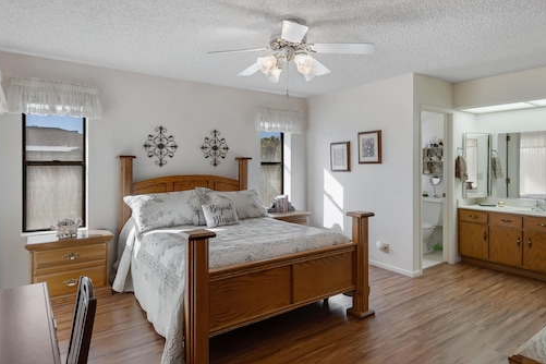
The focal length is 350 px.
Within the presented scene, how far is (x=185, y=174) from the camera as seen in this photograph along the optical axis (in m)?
4.45

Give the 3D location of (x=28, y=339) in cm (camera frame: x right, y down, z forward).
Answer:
(-77, 50, 117)

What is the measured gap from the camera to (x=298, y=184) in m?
5.57

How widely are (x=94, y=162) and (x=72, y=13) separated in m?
1.78

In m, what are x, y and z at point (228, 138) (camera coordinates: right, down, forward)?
(-0.61, -0.60, 4.82)

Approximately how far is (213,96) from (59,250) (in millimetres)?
2499

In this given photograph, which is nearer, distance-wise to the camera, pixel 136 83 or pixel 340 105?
pixel 136 83

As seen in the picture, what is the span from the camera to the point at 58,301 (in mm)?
3399

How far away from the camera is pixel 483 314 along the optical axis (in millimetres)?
3076

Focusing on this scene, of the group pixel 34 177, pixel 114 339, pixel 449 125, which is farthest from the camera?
pixel 449 125

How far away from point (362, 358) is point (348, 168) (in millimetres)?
2885

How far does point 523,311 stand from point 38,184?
488 cm

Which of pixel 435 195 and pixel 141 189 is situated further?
pixel 435 195

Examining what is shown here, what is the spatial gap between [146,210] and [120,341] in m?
1.27

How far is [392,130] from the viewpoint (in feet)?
14.0

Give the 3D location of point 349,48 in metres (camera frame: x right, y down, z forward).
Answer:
(0.54, -0.94, 2.41)

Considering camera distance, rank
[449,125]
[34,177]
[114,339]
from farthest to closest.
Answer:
[449,125]
[34,177]
[114,339]

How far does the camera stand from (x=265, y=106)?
5.14m

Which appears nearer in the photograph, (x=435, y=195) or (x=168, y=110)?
(x=168, y=110)

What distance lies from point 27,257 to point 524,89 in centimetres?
559

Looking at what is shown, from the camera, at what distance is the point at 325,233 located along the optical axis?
10.1 feet

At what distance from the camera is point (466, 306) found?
325cm

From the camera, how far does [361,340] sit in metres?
2.66
